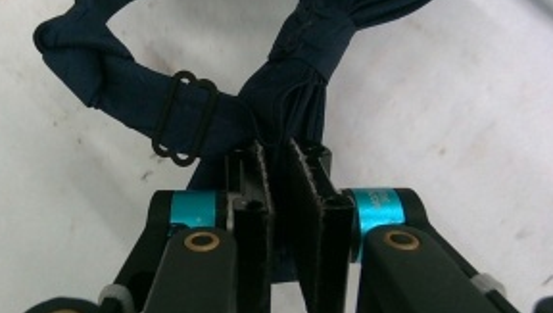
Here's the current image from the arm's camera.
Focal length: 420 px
Between pixel <436, 217> and pixel <442, 37>, how far is it (inches)? Leave out the unit.

2.6

distance camera pixel <509, 248>
(in inches) Leave out the unit.

5.4

Which lies at a shorter distance from the camera: pixel <310, 296> or pixel <54, 129>?

pixel <310, 296>

Which sits in front relative to the camera, pixel <442, 37> or pixel <89, 248>?

pixel <89, 248>

